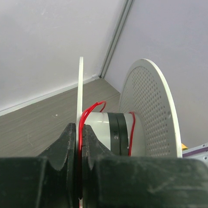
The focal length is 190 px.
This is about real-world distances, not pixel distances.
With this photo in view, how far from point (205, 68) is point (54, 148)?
80.0 cm

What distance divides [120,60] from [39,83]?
0.447 m

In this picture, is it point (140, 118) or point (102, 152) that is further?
point (140, 118)

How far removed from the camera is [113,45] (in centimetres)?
98.9

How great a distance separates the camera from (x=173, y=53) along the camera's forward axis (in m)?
0.819

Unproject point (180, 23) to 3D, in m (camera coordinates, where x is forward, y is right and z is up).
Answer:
(0.764, 0.293, 0.312)

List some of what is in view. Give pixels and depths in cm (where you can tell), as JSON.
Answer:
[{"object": "red cable", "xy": [84, 119]}, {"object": "hub", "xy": [107, 130], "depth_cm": 18.1}]

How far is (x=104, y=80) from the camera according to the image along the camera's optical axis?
109.3cm

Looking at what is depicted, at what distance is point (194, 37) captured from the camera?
74.9cm

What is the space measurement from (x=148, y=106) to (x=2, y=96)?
0.690 metres

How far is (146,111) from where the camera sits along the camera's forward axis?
0.173m

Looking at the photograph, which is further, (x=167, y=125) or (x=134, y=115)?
(x=134, y=115)

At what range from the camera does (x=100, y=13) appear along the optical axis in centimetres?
80.1

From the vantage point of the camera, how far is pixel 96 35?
0.876m

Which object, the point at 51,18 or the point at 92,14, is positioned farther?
the point at 92,14

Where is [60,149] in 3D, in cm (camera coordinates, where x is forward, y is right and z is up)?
(8.7, -2.1, -2.2)

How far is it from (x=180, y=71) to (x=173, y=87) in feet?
0.258

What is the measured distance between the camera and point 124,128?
0.607 ft
